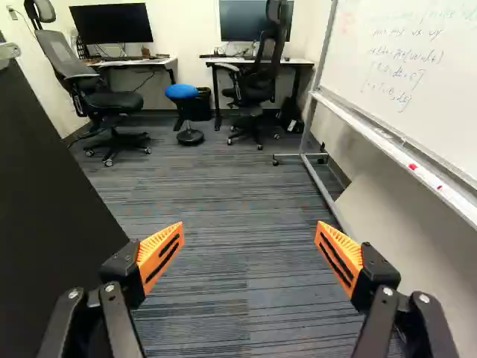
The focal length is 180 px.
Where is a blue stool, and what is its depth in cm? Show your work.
Position in the image: (182, 91)
Edge pixels: (180, 84), (187, 144)
Apparent span = √((187 − 180)² + (144 − 84)²) = 60 px
True span ≈ 60.6 cm
Distance from the camera = focal length × true span ÷ apparent span = 180 × 60.6 ÷ 60 = 181.8 cm
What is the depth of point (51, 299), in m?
0.464
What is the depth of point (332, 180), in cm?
161.0
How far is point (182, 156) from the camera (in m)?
1.904
